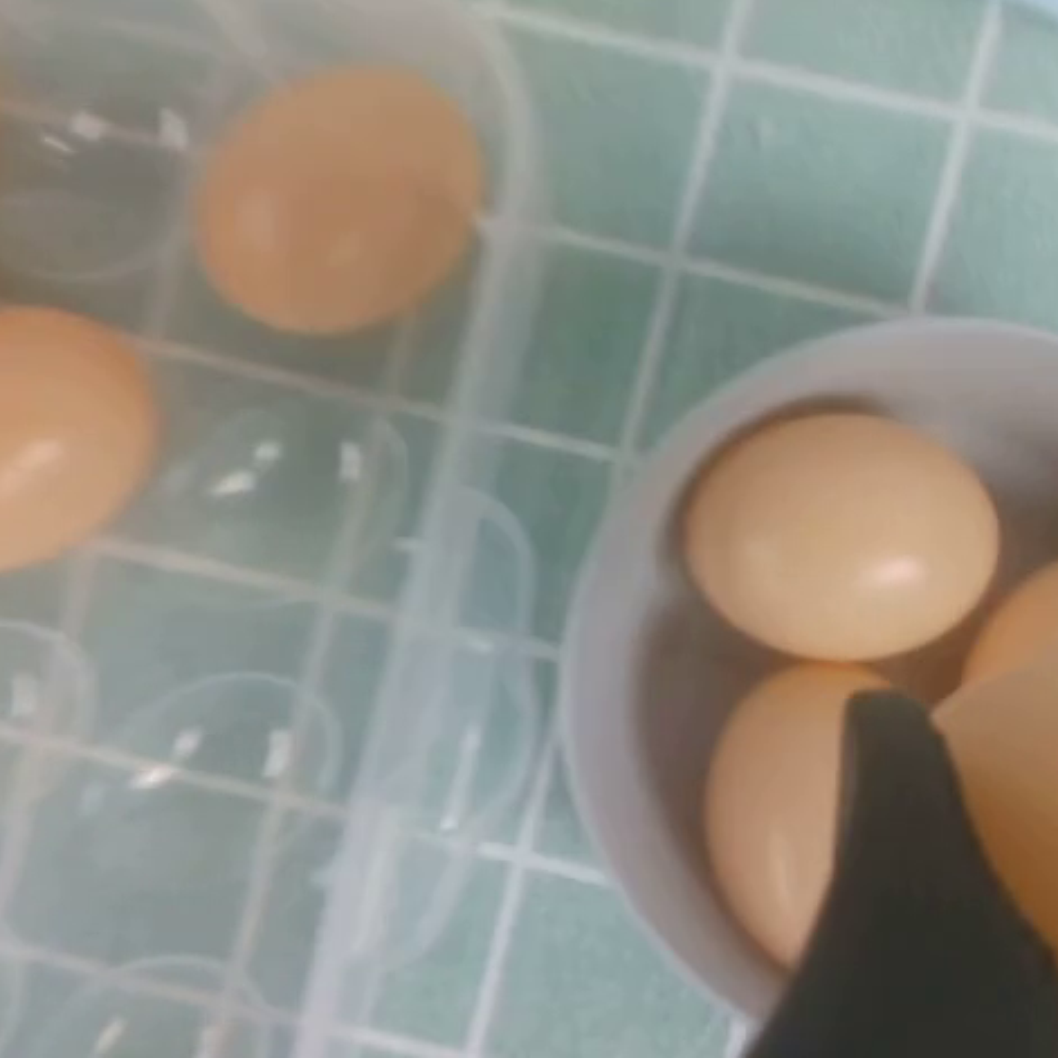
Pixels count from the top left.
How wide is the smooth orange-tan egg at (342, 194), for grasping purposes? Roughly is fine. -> about 5 centimeters
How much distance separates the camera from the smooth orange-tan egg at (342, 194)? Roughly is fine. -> about 23 centimeters
